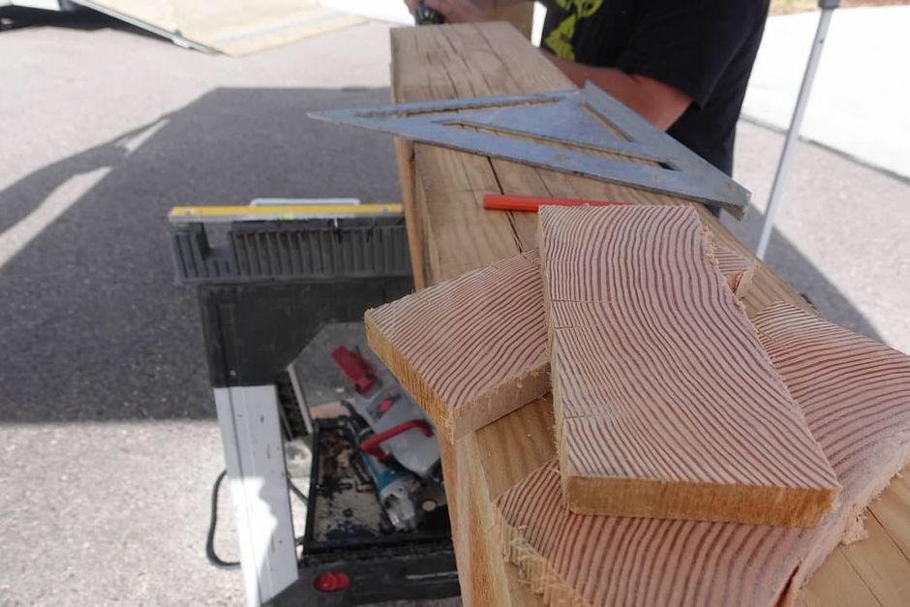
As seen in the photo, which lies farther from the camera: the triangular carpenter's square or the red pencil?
The triangular carpenter's square.
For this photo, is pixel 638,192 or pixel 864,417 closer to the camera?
Pixel 864,417 is in front.
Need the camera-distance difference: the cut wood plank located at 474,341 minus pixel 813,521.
The cut wood plank located at 474,341 is 4.3 inches farther back.
